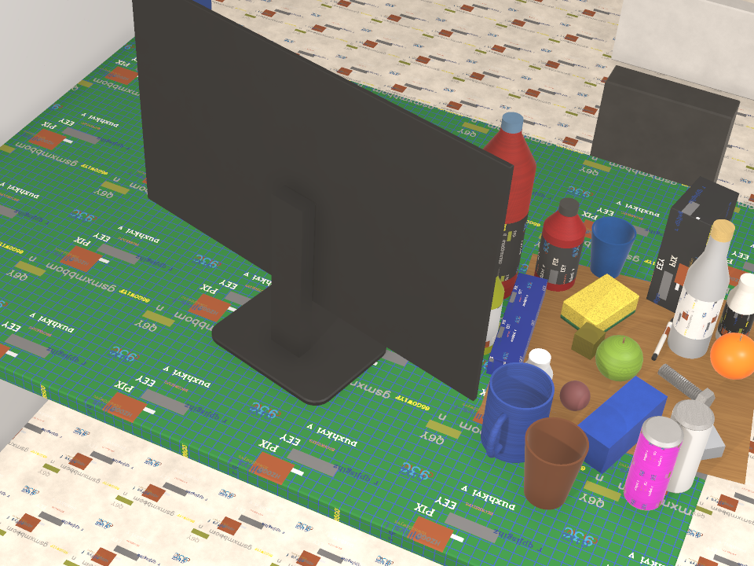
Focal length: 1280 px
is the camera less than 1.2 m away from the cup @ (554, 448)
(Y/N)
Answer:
N
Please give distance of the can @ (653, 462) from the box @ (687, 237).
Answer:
0.41 m
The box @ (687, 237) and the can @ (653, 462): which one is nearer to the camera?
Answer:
The can
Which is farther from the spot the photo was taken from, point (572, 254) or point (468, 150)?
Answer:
Point (572, 254)
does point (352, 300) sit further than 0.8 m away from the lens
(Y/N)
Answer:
Y
